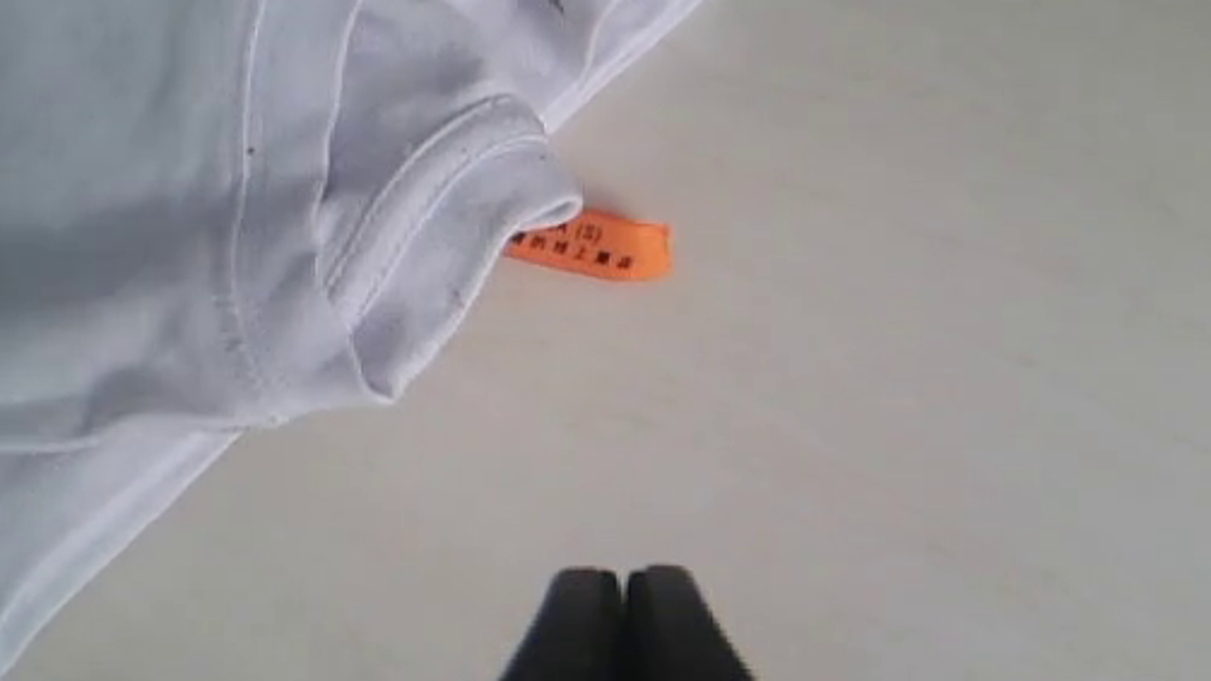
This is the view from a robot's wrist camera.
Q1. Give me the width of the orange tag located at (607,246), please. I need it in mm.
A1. Around 13 mm, I'd say.

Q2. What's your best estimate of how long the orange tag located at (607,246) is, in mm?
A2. About 30 mm.

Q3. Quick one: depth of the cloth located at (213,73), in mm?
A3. Approximately 264 mm.

